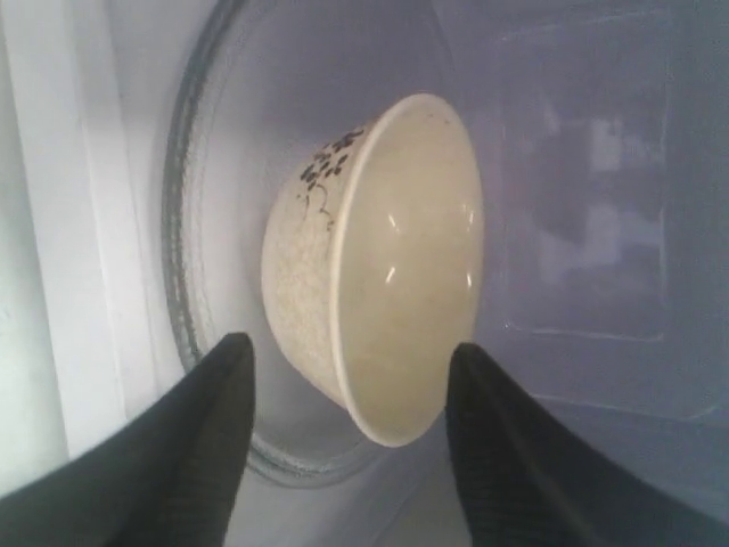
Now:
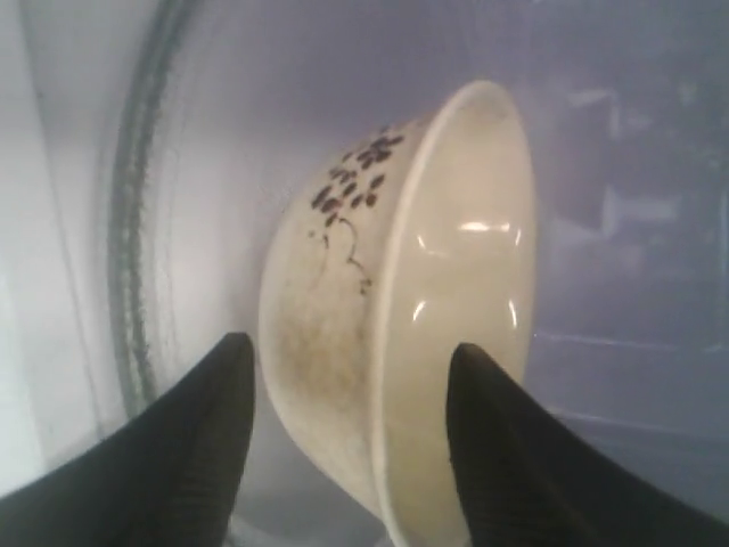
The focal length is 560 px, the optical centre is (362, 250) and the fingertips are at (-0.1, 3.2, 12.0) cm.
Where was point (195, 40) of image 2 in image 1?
[224, 59]
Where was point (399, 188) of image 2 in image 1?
[353, 160]
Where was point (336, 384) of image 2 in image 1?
[310, 294]
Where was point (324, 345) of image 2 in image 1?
[303, 268]
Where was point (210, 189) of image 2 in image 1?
[231, 167]
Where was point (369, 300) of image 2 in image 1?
[332, 233]
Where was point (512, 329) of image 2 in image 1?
[465, 292]
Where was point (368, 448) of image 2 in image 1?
[329, 334]
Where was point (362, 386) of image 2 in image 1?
[326, 293]
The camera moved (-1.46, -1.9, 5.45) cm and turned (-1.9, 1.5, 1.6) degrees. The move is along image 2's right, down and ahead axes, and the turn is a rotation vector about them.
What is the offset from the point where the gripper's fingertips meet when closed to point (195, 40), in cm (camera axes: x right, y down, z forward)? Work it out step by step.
Match in image 1: (224, 59)
Lens distortion: small
With the camera's turn undone = (224, 59) rotated by (1.9, -1.5, -1.6) degrees = (201, 41)
Shift in x = 201 - 195 = 6 px, too small to triangulate
Depth ≈ 13.8 cm
Right of the camera = (x - centre x) · depth / focal length = (195 - 362) · 13.8 / 560 = -4.1 cm
Down from the camera = (y - centre y) · depth / focal length = (40 - 250) · 13.8 / 560 = -5.2 cm
From the fingertips = (right, down, depth) - fingertips = (-4.1, -5.2, 13.8) - (-0.1, 3.2, 12.0) = (-4.0, -8.4, 1.8) cm
If I closed now, would that point be between the fingertips? no
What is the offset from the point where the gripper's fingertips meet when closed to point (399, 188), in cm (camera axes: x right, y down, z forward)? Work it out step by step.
Match in image 1: (353, 160)
Lens distortion: small
With the camera's turn undone = (353, 160) rotated by (1.9, -1.5, -1.6) degrees = (335, 141)
Shift in x = 335 - 399 = -64 px
Pixels from centre = 335 - 362 = -27 px
Depth = (focal length · move right - pixels from centre · move ahead) / shift = (560 · (-1.46) - (-27) · 5.45) / (-64) = (-817.6 - (-147.15)) / (-64) = -670.45 / (-64) = 10.5 cm
Right of the camera = (x - centre x) · depth / focal length = (399 - 362) · 10.5 / 560 = 0.7 cm
Down from the camera = (y - centre y) · depth / focal length = (188 - 250) · 10.5 / 560 = -1.2 cm
From the fingertips = (right, down, depth) - fingertips = (0.7, -1.2, 10.5) - (-0.1, 3.2, 12.0) = (0.8, -4.4, -1.5) cm
If I closed now, would that point be between the fingertips? no
